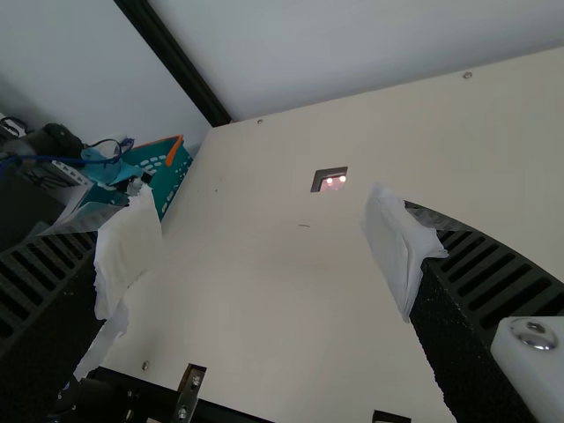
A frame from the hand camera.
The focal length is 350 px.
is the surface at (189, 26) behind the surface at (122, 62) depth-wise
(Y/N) N
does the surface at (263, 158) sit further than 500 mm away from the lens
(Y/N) Y
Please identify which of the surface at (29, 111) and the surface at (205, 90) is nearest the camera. The nearer one is the surface at (205, 90).
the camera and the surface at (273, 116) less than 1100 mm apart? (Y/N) Y
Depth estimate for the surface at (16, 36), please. Somewhere near 907 mm.
